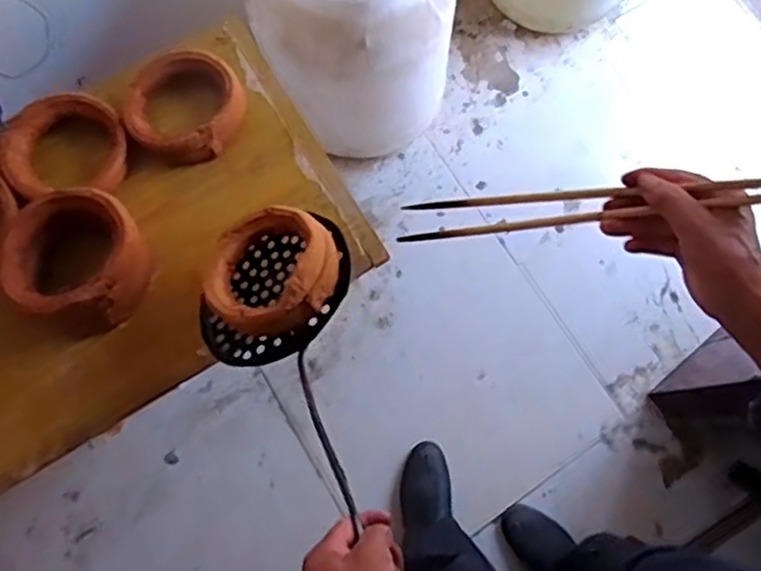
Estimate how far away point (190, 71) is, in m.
1.01
